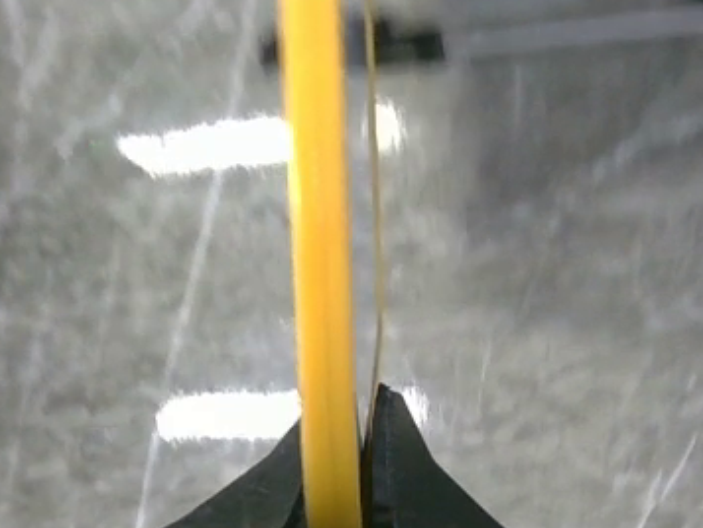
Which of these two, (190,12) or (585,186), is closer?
(585,186)

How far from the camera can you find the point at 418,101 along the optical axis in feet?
1.081

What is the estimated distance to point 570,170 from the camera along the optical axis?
31.5cm

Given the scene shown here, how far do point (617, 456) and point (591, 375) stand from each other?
1.46 inches

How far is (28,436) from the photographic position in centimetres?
40.8

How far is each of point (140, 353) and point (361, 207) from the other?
13.4 centimetres

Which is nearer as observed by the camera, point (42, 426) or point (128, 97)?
point (128, 97)

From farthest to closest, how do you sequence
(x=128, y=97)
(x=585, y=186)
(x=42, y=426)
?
(x=42, y=426), (x=128, y=97), (x=585, y=186)

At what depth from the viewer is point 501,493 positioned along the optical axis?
0.339 m

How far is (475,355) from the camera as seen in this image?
33.5cm

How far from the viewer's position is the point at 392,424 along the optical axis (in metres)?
0.120

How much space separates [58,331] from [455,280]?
20.4 cm

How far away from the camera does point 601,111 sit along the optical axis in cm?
30.9

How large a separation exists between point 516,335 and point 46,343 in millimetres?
237

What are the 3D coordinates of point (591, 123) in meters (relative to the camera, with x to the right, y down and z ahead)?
(0.097, -0.056, 0.311)

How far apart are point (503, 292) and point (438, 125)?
0.076 m

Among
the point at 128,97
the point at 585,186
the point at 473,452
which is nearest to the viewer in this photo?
the point at 585,186

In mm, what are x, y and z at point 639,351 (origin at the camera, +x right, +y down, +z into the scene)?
(120, 36, 315)

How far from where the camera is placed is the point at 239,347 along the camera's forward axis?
36.7 cm

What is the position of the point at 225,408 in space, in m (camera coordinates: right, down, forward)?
(-0.061, 0.070, 0.373)

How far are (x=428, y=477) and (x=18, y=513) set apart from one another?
0.388m

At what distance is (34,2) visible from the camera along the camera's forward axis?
0.376m

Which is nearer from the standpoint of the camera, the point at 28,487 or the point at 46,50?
the point at 46,50
